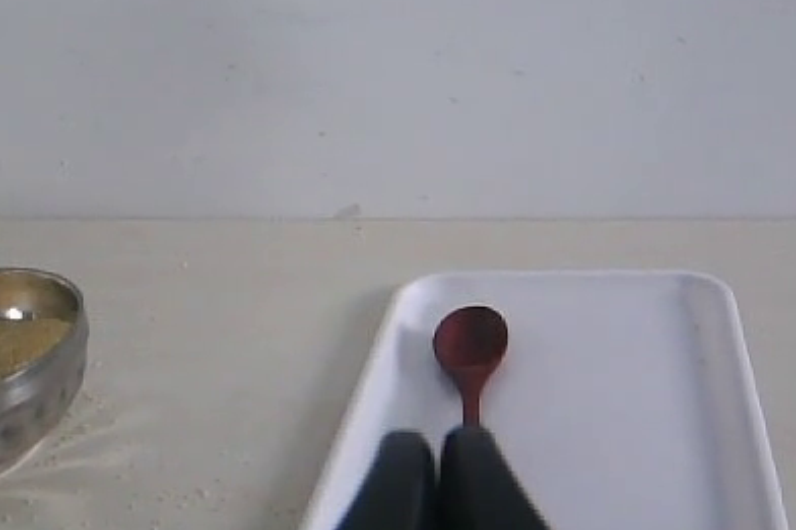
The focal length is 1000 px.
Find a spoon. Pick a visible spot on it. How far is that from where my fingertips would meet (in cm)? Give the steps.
Where the fingertips would meet: at (437, 499), depth ~ 12.0 cm
Spoon: at (472, 338), depth ~ 54.0 cm
Ahead = object depth - fingertip depth = 54.0 - 12.0 = 42.0 cm
Right of the fingertips ~ 1.7 cm
Down from the fingertips ~ 2.5 cm
Total distance = sqrt(ahead**2 + right**2 + down**2) = sqrt(42.0**2 + 1.7**2 + 2.5**2) = 42.1 cm
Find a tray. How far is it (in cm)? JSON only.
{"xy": [620, 403], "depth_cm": 49.9}
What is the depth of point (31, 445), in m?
0.48
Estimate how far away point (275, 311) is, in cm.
61.6
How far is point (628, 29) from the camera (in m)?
0.62
